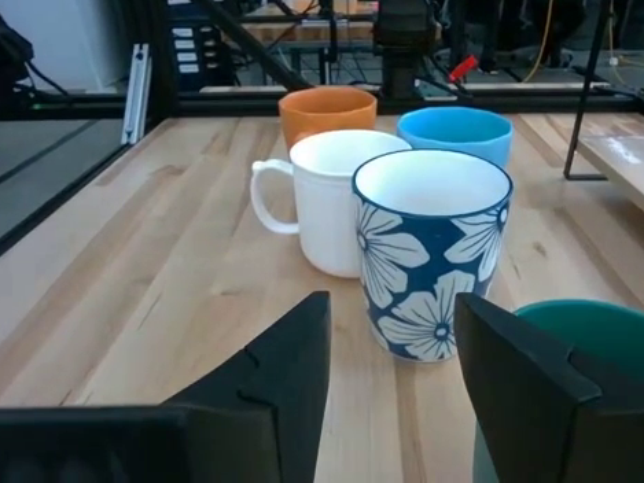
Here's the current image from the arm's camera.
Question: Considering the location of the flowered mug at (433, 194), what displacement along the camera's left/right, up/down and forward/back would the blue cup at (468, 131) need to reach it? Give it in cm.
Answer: left: 4.8, down: 6.4, back: 11.3

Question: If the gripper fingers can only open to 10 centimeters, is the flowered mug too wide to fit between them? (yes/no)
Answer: no

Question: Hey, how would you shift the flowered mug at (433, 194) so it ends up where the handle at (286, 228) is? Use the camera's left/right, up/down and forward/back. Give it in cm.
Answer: left: 10.4, down: 1.9, forward: 9.4

